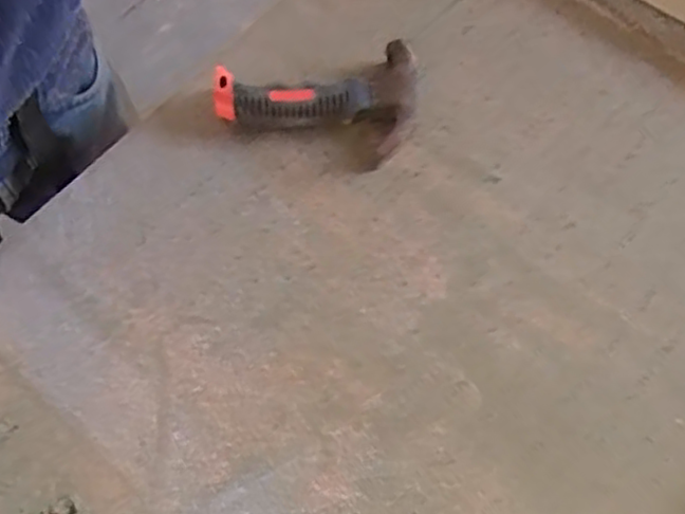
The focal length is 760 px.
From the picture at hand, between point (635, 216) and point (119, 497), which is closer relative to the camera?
point (119, 497)

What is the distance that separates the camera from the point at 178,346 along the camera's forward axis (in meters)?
0.510

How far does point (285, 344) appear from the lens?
51.0 centimetres

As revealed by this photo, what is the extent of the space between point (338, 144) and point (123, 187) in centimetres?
16.7

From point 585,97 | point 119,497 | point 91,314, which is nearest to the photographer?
point 119,497

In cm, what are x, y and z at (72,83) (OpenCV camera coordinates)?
(-21.7, -14.0, 60.1)

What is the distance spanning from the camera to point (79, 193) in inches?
21.93

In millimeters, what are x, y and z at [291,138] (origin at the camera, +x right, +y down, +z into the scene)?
(-40, -92, 583)

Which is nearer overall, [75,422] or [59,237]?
[75,422]

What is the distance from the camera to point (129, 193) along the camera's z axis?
561mm

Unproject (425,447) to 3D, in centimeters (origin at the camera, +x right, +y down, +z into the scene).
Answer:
(5.2, 12.0, 48.1)

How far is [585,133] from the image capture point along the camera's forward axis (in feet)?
1.921

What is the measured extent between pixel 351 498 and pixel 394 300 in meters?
0.136

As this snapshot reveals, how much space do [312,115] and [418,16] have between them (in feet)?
0.491

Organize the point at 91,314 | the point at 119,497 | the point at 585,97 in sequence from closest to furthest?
the point at 119,497 → the point at 91,314 → the point at 585,97

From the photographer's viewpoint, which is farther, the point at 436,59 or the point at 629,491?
the point at 436,59

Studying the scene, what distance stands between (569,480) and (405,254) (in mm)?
182

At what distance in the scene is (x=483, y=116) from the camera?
1.960ft

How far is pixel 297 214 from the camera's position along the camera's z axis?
1.822 ft

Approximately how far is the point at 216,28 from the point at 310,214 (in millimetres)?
1211

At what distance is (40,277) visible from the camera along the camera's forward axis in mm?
530

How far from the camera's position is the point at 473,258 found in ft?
1.803

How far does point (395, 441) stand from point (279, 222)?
0.581 ft
